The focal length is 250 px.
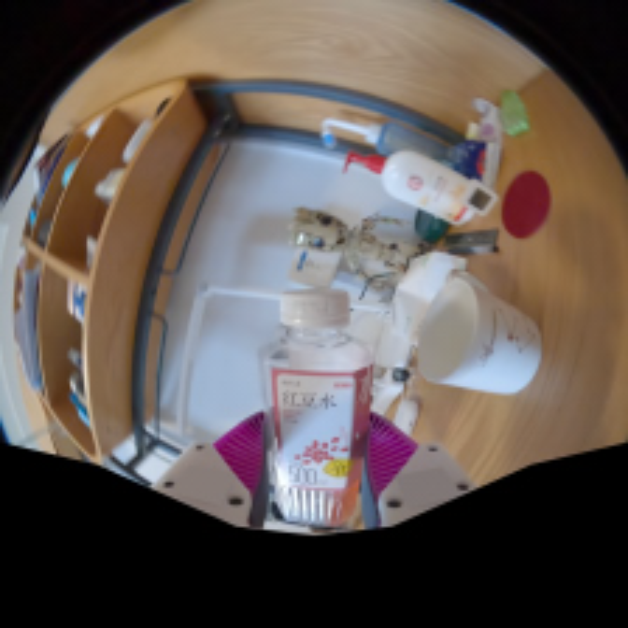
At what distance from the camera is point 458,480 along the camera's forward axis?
0.065 metres

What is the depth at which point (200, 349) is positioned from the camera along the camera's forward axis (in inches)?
20.11

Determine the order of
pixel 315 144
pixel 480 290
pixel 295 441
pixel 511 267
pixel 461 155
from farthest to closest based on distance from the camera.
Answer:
pixel 315 144 → pixel 461 155 → pixel 511 267 → pixel 480 290 → pixel 295 441

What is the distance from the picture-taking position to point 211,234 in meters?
0.498

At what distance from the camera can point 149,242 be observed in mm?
362

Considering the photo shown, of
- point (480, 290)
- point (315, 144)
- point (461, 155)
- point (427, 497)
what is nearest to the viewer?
point (427, 497)

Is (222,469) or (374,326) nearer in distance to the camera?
(222,469)

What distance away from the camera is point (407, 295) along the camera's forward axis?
0.989 feet

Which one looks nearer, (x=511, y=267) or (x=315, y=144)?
(x=511, y=267)

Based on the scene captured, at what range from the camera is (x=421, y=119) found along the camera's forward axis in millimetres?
277

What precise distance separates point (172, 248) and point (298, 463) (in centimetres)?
46.7

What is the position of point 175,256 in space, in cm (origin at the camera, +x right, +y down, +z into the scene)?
(-29.2, -11.9, 44.5)

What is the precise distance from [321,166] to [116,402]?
67.3cm

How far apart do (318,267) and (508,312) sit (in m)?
0.351

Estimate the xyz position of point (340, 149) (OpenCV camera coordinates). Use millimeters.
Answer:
(57, -356, 448)

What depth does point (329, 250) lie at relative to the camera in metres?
0.366

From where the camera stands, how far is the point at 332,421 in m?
0.105

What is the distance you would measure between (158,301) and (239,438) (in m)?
0.437

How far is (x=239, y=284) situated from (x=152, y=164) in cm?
31.2

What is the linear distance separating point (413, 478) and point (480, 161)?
35.1 cm

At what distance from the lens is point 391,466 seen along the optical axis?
0.087 m

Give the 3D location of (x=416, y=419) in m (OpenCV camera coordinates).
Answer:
(0.136, 0.141, 0.286)

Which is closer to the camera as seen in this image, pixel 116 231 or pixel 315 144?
pixel 116 231
